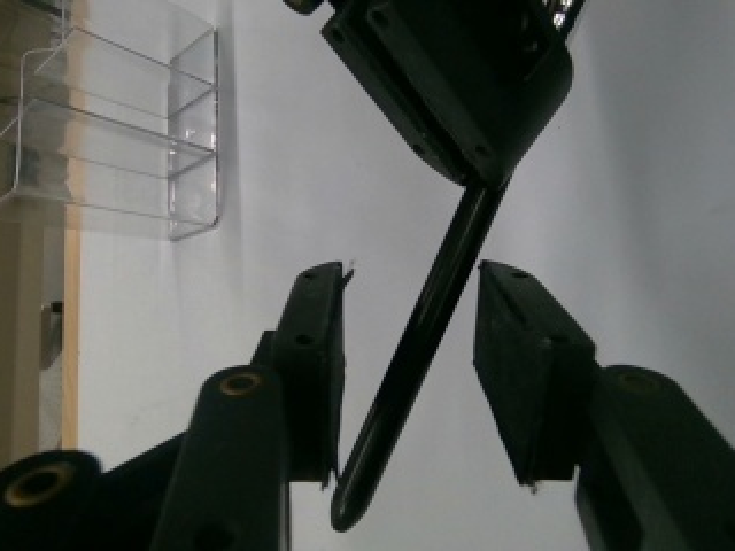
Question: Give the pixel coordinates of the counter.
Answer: (701, 173)

